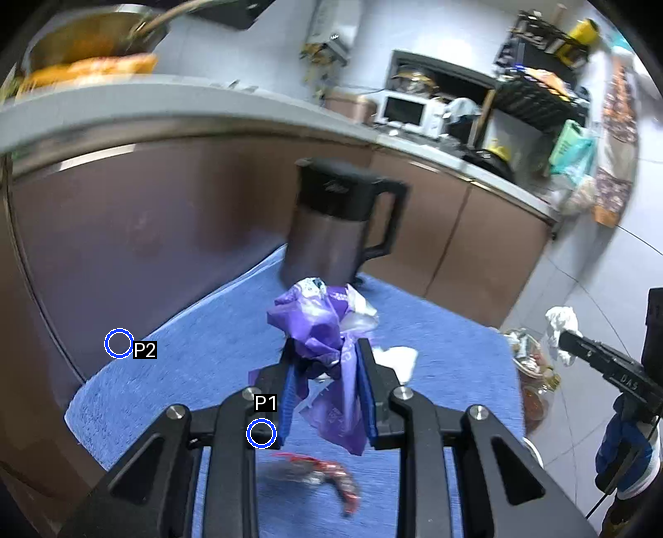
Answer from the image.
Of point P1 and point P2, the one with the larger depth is point P2.
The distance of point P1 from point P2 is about 34 centimeters.
